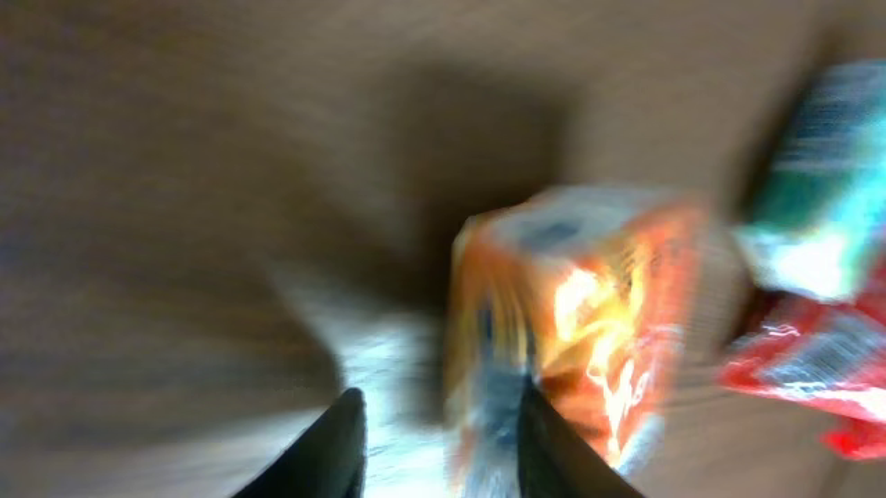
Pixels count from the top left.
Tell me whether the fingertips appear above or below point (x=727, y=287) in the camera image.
Below.
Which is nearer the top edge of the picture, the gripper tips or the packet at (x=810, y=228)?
The packet at (x=810, y=228).
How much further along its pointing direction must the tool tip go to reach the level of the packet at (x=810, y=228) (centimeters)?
6.8
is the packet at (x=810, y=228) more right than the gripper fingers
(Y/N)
Y.
